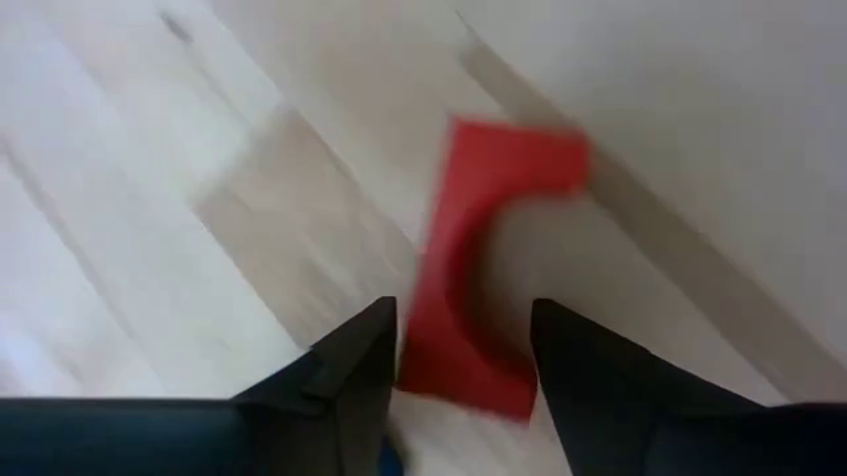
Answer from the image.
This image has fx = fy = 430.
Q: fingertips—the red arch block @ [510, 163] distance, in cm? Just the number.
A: 4.3
